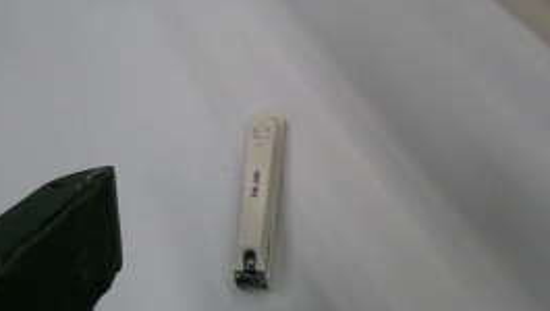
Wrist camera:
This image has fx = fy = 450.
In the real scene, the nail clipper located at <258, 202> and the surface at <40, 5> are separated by 175 mm, point to point.
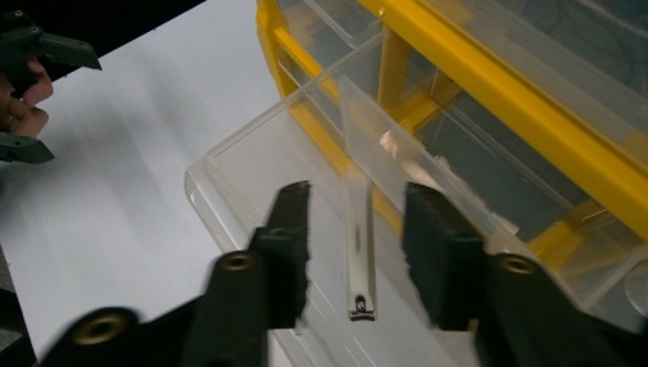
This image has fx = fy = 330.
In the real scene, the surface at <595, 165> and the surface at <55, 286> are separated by 414 mm, point to point.
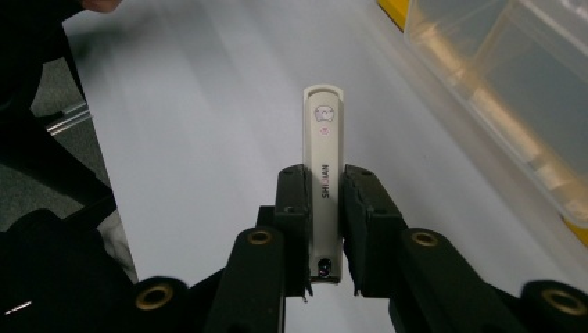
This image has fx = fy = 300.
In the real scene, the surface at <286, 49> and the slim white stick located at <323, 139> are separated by 246 mm, point to point.
